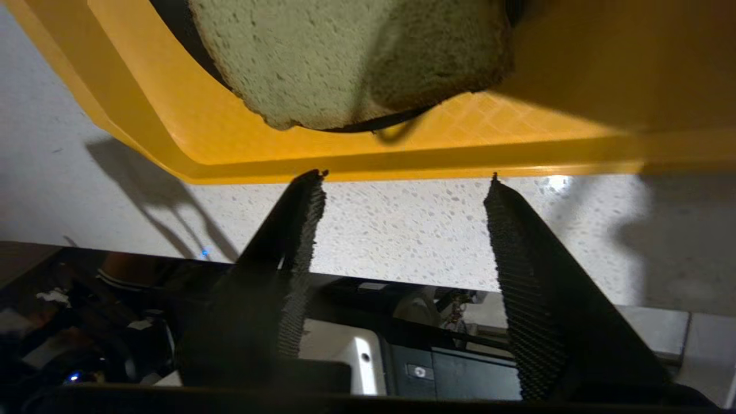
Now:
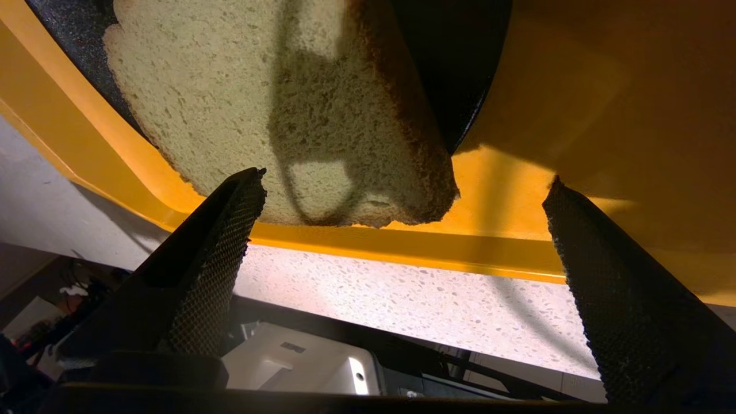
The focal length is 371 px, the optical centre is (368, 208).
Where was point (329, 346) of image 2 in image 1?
[334, 327]
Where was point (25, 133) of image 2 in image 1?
[64, 72]
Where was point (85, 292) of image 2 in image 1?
[64, 298]
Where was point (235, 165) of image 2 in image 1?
[298, 64]
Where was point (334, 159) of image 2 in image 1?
[407, 32]
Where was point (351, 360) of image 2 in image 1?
[356, 340]
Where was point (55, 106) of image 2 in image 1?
[97, 46]
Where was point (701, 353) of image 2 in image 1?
on the gripper
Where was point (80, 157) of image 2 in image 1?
[114, 100]
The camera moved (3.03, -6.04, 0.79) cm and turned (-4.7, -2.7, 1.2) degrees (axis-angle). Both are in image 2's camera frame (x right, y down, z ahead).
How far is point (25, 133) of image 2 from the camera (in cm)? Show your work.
In image 1: (64, 72)
Lens distortion: small
Without the rotation = (64, 72) rotated by (4.7, 2.7, -1.2) degrees = (80, 48)
Disparity in y = 48 - 133 = -85 px
Pixels from centre = 48 - 208 = -160 px
Depth = (focal length * move down - pixels from centre * move ahead) / disparity = (371 * (-6.04) - (-160) * 0.79) / (-85) = (-2240.84 - (-126.4)) / (-85) = -2114.44 / (-85) = 24.9 cm
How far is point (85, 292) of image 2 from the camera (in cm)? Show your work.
In image 1: (64, 298)
Lens distortion: small
Without the rotation = (64, 298) rotated by (4.7, 2.7, -1.2) degrees = (98, 270)
Disparity in y = 270 - 292 = -22 px
Pixels from centre = 270 - 208 = 62 px
Depth = (focal length * move down - pixels from centre * move ahead) / disparity = (371 * (-6.04) - 62 * 0.79) / (-22) = (-2240.84 - 48.98) / (-22) = -2289.82 / (-22) = 104.1 cm
